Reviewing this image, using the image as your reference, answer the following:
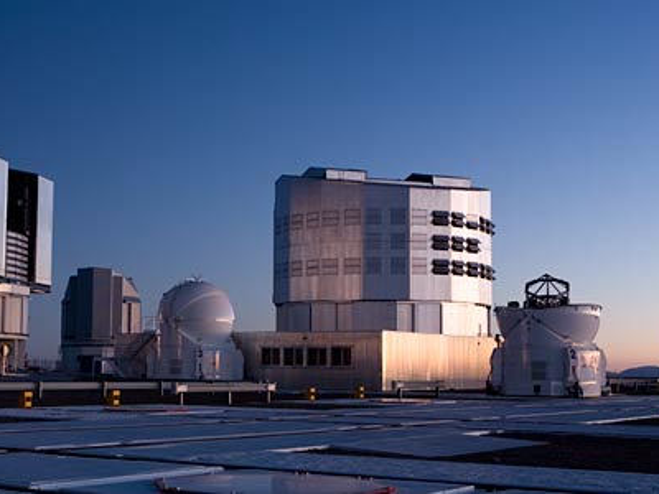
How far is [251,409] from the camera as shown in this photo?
42.9 metres

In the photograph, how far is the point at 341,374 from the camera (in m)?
76.4

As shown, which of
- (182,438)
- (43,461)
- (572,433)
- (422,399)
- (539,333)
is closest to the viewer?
(43,461)

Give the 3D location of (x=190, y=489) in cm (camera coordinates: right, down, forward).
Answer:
(-167, 292, 1430)

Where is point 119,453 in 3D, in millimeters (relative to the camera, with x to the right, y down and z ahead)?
(-3635, 3588, 20513)

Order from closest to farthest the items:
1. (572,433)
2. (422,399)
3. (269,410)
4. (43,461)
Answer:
(43,461), (572,433), (269,410), (422,399)

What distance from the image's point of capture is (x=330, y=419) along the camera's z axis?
3523 cm

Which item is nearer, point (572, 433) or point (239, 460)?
point (239, 460)

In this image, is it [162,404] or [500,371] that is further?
[500,371]

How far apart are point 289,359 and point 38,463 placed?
6181 cm

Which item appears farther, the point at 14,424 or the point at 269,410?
the point at 269,410

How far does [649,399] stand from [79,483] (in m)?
54.3

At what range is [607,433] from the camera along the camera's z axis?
29862 millimetres

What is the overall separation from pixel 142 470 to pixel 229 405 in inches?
1139

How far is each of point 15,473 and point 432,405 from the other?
110ft

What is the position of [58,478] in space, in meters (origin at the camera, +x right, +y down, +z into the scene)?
(-3.63, 3.11, 15.81)

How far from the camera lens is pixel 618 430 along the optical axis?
104ft

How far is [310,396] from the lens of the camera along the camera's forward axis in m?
53.8

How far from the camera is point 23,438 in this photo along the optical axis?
23.8m

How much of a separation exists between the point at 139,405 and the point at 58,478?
28.1 meters

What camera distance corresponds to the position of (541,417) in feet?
129

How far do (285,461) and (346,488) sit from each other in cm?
487

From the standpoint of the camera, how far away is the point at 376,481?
16.0 m
